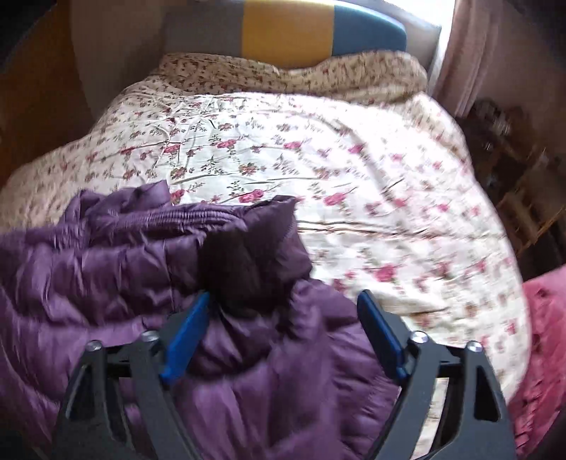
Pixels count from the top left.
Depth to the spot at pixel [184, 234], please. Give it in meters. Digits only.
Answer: 0.145
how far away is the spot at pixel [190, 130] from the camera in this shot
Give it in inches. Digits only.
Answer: 12.9
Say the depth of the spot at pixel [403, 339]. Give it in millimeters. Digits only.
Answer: 67
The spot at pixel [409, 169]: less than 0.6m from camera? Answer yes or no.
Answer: yes
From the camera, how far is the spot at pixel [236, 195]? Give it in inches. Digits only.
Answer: 9.9
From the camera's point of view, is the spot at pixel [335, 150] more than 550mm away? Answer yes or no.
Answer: no
